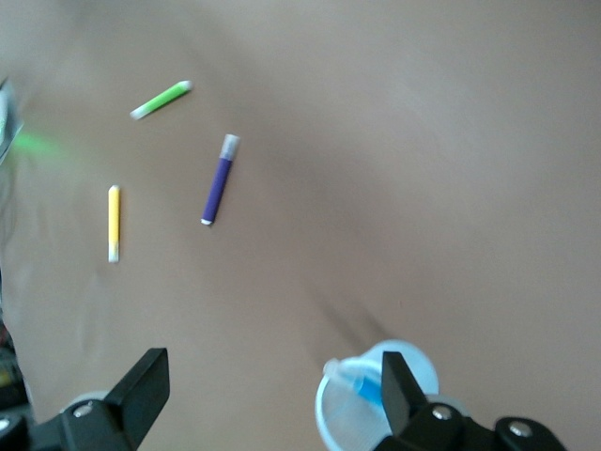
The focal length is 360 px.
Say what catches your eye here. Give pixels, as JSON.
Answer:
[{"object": "blue cup", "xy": [375, 399]}]

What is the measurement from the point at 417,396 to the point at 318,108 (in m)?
0.391

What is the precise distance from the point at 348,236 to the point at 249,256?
0.477 feet

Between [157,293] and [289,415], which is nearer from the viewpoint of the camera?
[289,415]

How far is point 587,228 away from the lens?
30.4cm

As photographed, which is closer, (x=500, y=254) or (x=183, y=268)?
(x=500, y=254)

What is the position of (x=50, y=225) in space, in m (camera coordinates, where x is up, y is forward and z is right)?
(0.004, 0.766, -0.537)

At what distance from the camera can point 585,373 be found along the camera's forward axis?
0.975ft

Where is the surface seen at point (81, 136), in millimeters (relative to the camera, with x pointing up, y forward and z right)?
(183, 732, -450)

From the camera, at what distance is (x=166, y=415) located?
0.541 m

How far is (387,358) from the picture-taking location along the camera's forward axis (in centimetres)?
14.1

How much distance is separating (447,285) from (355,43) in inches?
11.70

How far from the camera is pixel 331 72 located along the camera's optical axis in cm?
44.5

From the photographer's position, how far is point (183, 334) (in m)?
0.537

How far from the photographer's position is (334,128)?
1.431ft

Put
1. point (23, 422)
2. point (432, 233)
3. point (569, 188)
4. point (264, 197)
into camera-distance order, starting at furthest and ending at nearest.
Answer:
point (264, 197) → point (432, 233) → point (569, 188) → point (23, 422)

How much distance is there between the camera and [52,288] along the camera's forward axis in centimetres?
74.2

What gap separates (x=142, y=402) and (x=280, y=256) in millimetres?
338
